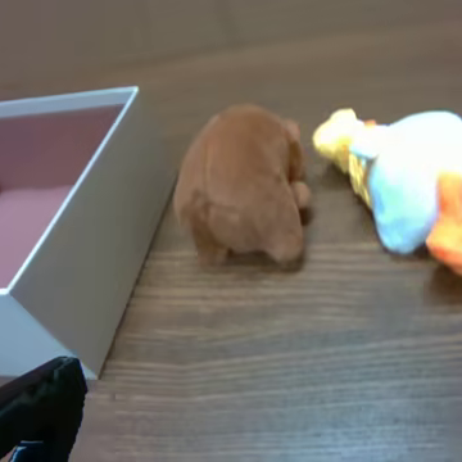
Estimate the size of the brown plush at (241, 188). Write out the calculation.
Physical span ≈ 9.8 cm
Endpoints: (241, 105), (241, 252)
Span in pixels = 252 - 105 = 147 px
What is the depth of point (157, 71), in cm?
55.8
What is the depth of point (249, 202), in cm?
25.5
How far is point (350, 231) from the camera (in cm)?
30.4
